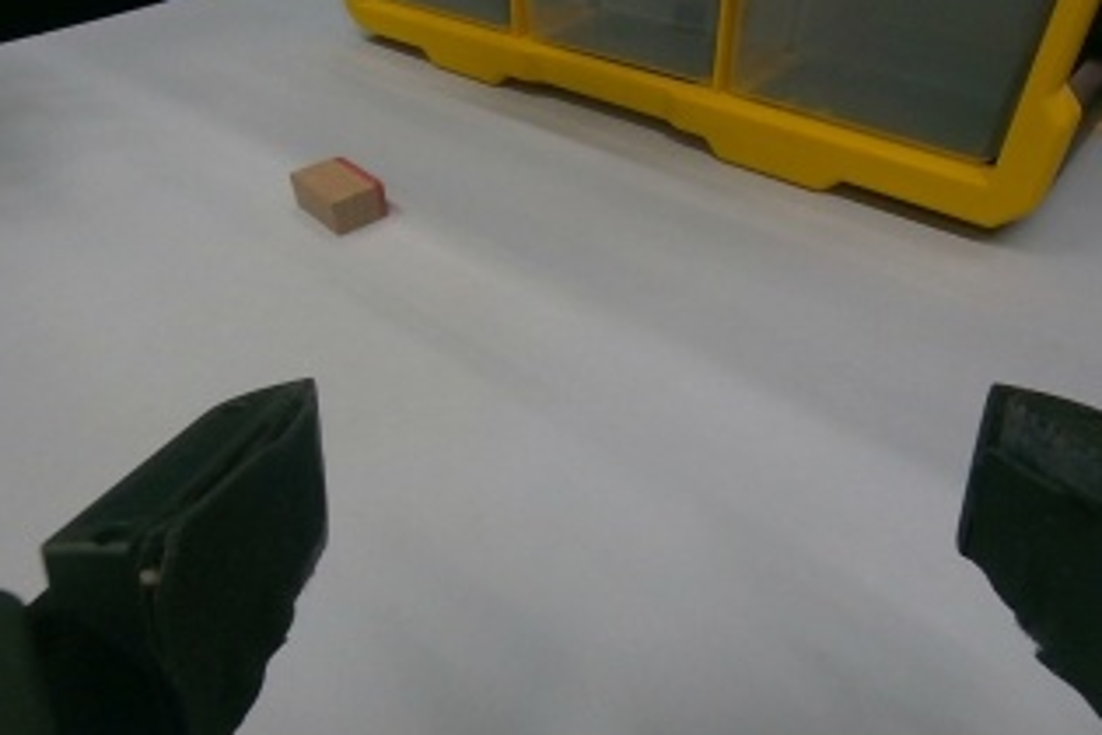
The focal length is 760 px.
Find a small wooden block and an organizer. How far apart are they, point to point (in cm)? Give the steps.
Small wooden block: pixel (337, 194), depth ≈ 30.0 cm
Organizer: pixel (862, 75), depth ≈ 28.9 cm
Offset across the image ≈ 20.8 cm
Depth offset = 30.0 − 28.9 = 1.1 cm
Distance = √(offset across the image² + depth offset²) = √(20.8² + 1.1²) = 20.8 cm
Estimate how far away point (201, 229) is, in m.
0.313
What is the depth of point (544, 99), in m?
0.399
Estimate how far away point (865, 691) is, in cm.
16.0
